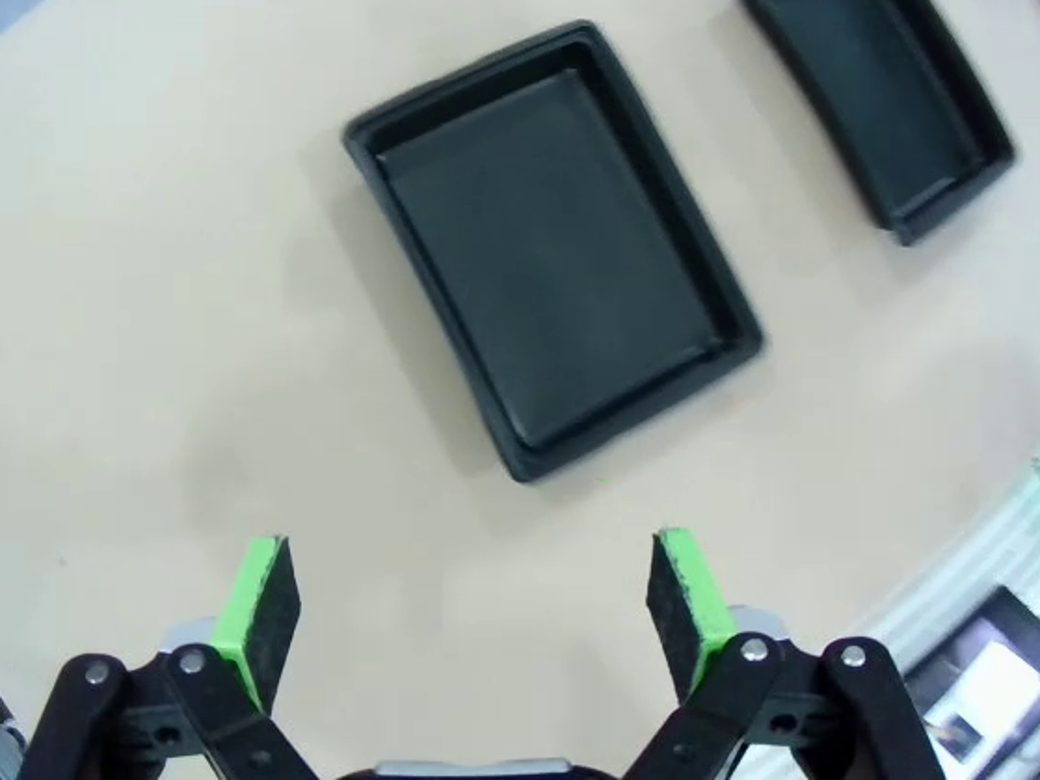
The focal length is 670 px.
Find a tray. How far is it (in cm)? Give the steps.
Position in the image: (529, 185)
Endpoints: (468, 68), (644, 419)
Size in pixels = √((644 - 468)² + (419 - 68)²) = 393 px
Real size ≈ 18.6 cm
Distance = focal length · real size / size in pixels = 670 · 18.6 / 393 = 31.7 cm
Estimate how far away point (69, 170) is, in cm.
32.3
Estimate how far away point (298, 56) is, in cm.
32.9
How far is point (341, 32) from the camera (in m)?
0.330
